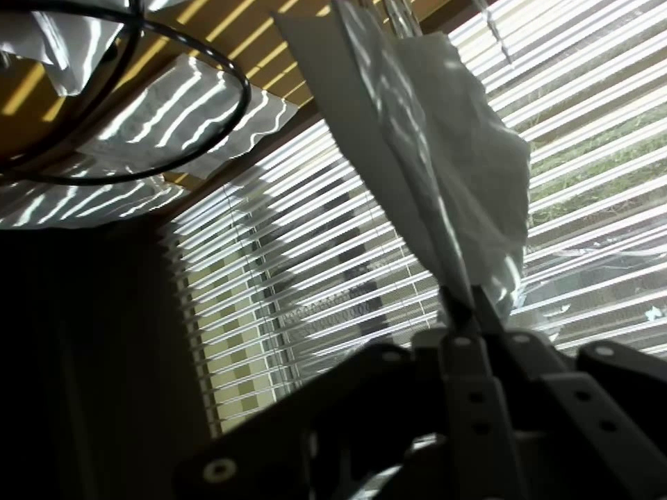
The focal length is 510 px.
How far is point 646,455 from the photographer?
0.08 m

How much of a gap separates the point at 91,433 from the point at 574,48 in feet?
3.06

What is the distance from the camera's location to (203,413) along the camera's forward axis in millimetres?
762

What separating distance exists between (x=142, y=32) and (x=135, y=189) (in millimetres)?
260

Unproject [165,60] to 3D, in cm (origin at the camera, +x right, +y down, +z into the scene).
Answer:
(-14.0, -16.0, 44.3)

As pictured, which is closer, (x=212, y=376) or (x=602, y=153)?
(x=602, y=153)

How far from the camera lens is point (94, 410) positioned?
0.92m

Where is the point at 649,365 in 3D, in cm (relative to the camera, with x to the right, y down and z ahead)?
(7.0, 2.6, 10.8)

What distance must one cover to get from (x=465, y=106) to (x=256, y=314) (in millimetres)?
566

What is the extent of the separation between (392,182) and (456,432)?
0.08 meters

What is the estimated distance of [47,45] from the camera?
36.1 cm

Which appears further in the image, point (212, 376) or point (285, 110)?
point (212, 376)

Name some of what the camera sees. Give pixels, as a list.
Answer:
- black cable (244, 96)

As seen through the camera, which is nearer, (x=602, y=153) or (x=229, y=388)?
(x=602, y=153)

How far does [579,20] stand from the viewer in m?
0.43

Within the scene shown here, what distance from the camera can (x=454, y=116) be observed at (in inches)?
6.45

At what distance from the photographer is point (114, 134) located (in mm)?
518

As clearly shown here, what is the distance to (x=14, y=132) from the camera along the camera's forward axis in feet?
1.62
